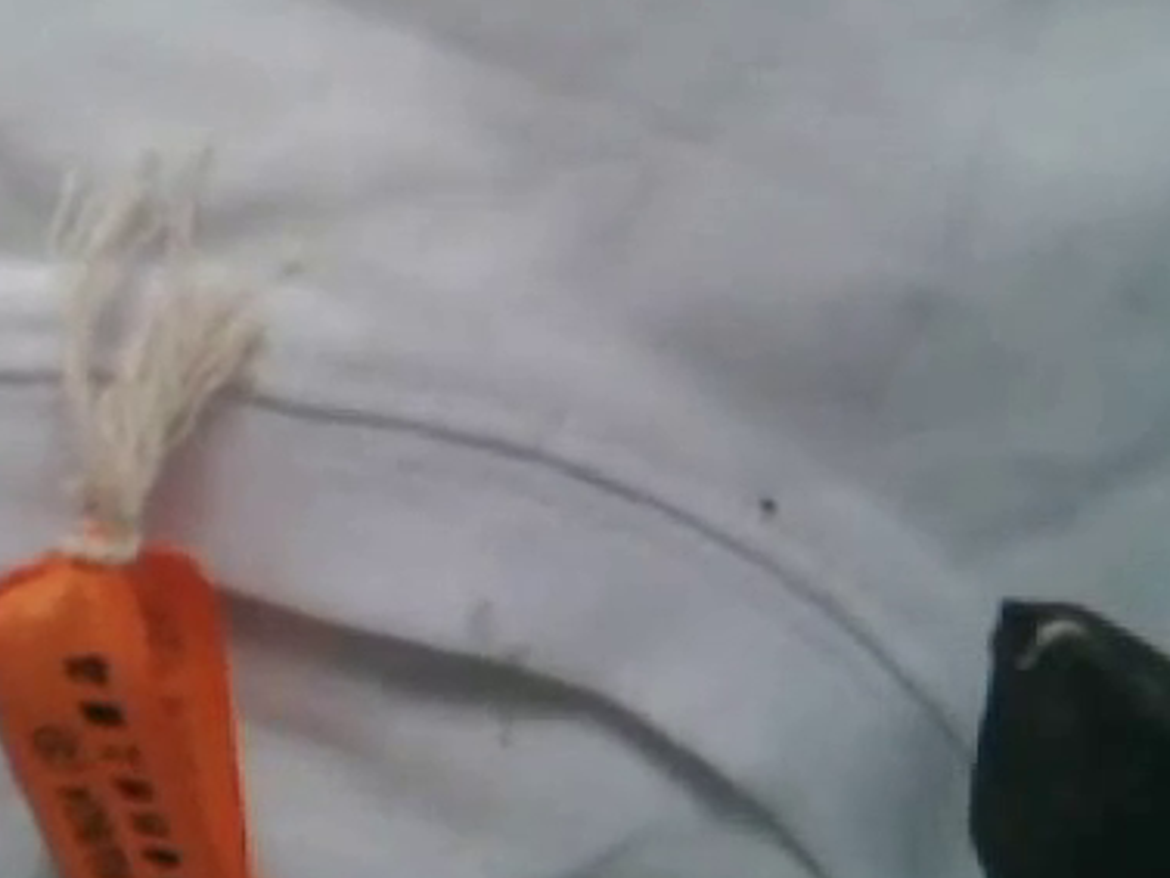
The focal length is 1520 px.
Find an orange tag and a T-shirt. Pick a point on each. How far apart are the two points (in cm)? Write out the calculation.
Orange tag: pixel (103, 659), depth: about 11.0 cm
T-shirt: pixel (777, 69), depth: about 12.0 cm
Gap across the image: about 6.7 cm
Depth gap = 12.0 - 11.0 = 1.0 cm
Straight-line distance = sqrt(gap across the image^2 + depth gap^2) = sqrt(6.7^2 + 1.0^2) = 6.8 cm
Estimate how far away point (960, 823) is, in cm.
14.4
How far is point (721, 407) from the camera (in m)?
0.129
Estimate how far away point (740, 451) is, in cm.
13.1
